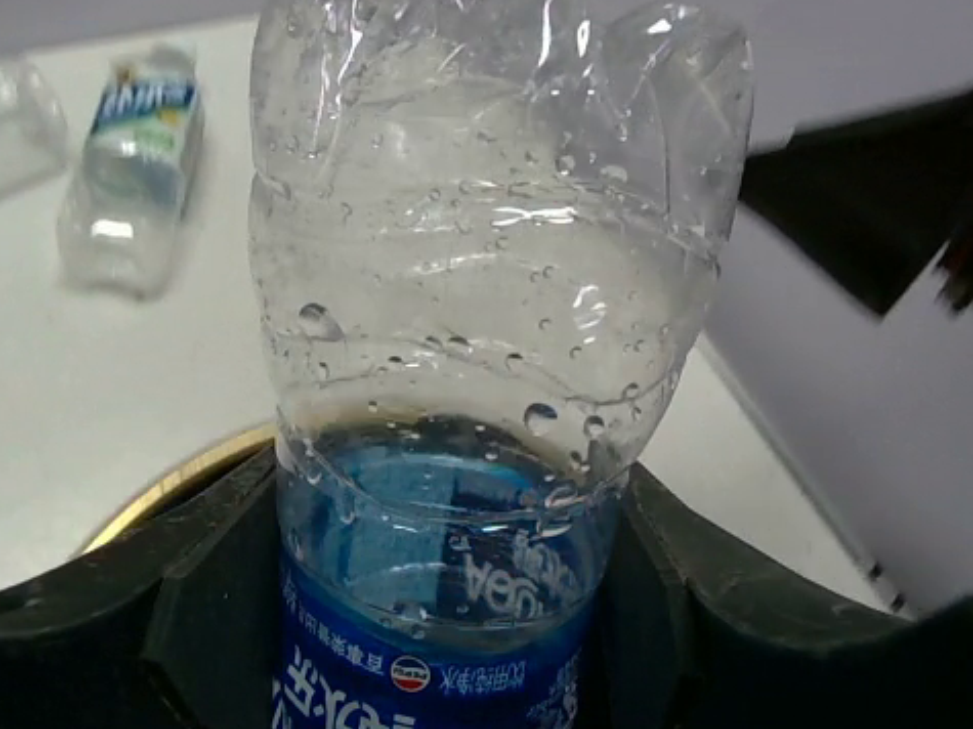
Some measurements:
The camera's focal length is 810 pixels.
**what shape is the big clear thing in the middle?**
roughly cylindrical

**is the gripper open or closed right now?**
closed around a bottle

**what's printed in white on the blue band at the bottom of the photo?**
chinese characters, upside down

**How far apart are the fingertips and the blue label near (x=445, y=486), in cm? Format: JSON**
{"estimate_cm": 4.2}

